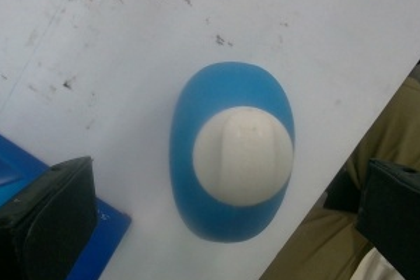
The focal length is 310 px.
Question: How wide should I open the fingers to get around the rounded white cap seen at [238, 153]?
Answer: About 32 millimeters.

Question: Estimate how far from the lens the rounded white cap seen at [238, 153] is.
Answer: About 90 millimeters.

